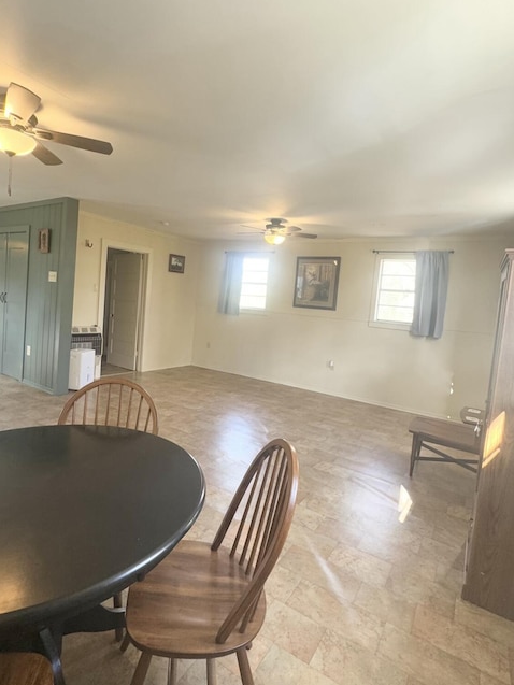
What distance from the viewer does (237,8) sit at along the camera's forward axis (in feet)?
4.19

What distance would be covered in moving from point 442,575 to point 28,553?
2073mm

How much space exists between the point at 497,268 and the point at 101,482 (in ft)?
17.0

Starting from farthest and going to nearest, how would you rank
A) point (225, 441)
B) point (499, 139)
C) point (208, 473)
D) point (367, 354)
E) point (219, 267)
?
point (219, 267) > point (367, 354) > point (225, 441) > point (208, 473) > point (499, 139)

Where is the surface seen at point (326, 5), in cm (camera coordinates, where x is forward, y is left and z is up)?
(125, -24, 118)

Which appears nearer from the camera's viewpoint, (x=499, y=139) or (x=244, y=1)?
(x=244, y=1)

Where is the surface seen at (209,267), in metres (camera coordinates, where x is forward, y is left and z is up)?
(6.90, 0.91, 1.44)

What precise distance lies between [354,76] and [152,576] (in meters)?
2.15

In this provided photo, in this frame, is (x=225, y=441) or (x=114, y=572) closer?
(x=114, y=572)

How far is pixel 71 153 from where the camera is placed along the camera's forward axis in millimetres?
2731

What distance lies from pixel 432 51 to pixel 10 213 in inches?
213

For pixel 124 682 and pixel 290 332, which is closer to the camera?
pixel 124 682

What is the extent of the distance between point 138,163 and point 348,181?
1723mm

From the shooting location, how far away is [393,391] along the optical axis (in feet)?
17.8

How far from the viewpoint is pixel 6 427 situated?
3.32 m

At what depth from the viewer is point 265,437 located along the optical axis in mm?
3820

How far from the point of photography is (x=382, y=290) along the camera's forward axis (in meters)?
5.50

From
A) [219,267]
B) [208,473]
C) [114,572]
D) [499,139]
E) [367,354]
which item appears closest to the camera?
[114,572]

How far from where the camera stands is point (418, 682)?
4.87 feet

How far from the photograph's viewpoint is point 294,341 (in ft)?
20.2

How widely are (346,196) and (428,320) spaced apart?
2.37 meters

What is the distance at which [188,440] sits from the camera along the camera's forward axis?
11.6 feet

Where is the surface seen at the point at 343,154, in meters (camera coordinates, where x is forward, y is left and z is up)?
(2.49, -0.58, 1.28)
